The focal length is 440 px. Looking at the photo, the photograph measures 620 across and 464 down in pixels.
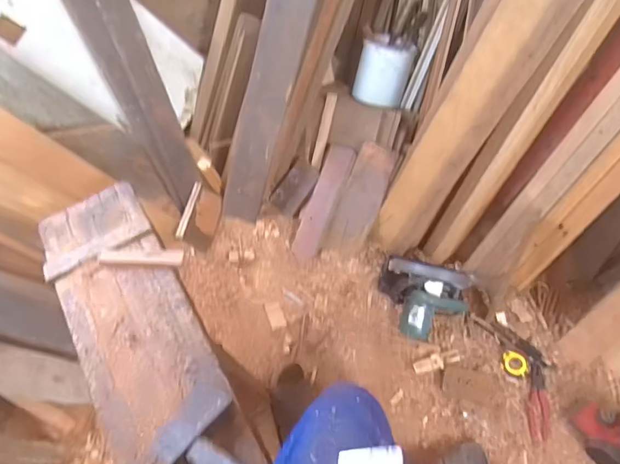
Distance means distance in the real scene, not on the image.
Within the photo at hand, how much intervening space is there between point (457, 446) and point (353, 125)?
971 millimetres

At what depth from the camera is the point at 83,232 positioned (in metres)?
0.829

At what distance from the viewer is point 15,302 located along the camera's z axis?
41.24 inches

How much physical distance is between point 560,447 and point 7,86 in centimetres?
169.8

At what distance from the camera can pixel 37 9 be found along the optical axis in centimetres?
119.1

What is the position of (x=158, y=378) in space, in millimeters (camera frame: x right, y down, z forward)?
(-230, 223, 666)

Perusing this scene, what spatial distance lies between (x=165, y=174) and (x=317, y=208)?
1.611ft

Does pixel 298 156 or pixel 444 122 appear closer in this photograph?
pixel 444 122

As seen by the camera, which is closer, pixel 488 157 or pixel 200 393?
pixel 200 393

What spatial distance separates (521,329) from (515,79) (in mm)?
730

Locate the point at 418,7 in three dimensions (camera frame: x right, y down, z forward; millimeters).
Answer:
(351, -729, 1429)

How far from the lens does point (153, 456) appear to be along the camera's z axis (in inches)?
24.01

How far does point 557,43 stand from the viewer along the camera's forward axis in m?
0.881

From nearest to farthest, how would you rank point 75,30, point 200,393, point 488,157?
point 200,393 → point 488,157 → point 75,30

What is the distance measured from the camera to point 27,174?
1089 millimetres

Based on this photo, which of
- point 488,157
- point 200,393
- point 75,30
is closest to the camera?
point 200,393

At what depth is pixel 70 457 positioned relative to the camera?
1.065 metres

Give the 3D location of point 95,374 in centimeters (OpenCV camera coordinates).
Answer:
(-33.3, 22.1, 68.0)

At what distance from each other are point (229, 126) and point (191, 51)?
296mm

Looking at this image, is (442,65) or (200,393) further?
(442,65)

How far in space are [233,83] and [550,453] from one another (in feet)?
4.494

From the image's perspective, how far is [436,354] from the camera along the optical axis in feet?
4.099

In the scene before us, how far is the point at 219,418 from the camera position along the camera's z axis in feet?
2.030
